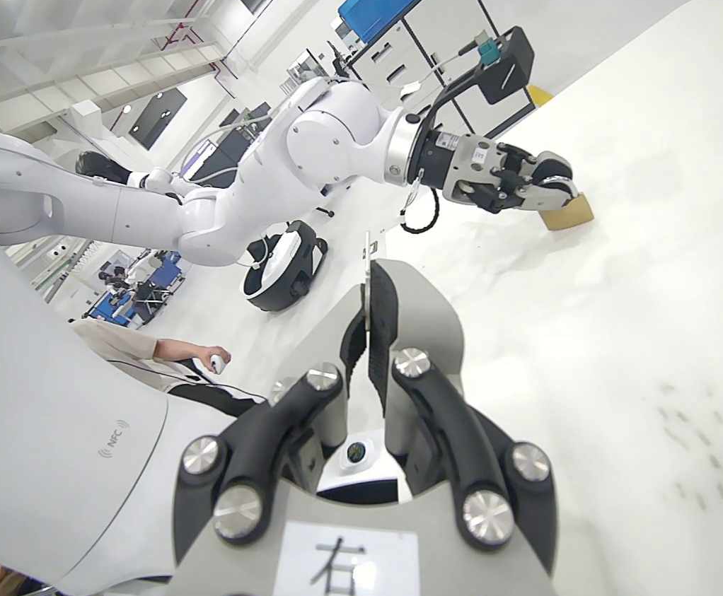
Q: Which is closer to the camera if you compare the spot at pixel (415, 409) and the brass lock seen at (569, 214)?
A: Pretty sure it's the spot at pixel (415, 409).
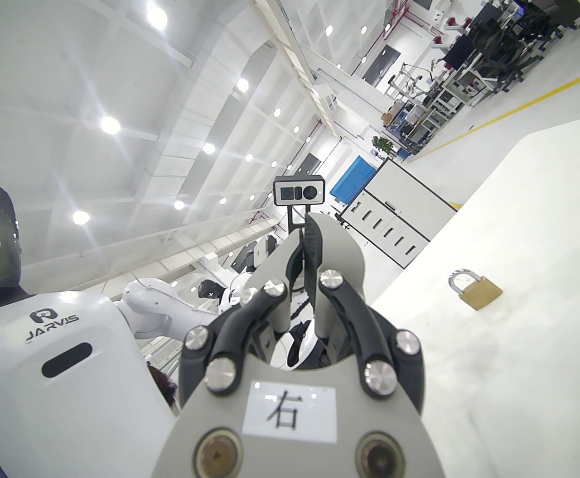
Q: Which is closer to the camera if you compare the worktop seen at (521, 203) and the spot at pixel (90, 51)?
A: Pretty sure it's the worktop seen at (521, 203).
